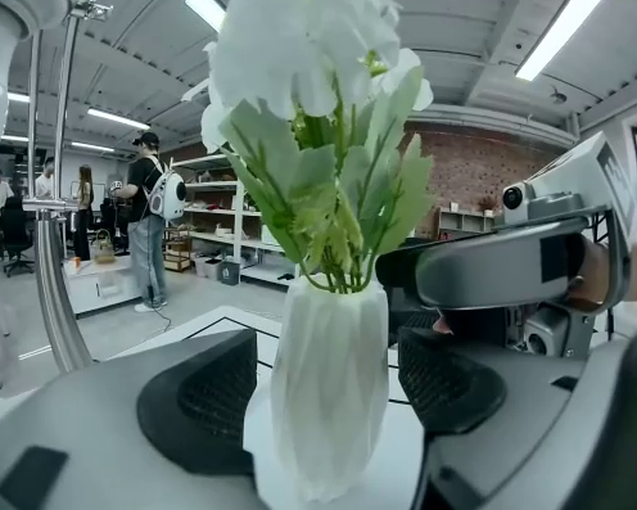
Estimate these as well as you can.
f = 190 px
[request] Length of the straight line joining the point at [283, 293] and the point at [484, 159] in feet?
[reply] 11
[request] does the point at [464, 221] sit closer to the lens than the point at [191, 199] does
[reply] yes
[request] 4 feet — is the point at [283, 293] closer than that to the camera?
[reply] no
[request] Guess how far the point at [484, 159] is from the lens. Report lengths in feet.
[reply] 6
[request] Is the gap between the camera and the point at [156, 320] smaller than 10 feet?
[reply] yes
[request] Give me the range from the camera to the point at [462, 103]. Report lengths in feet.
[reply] 6
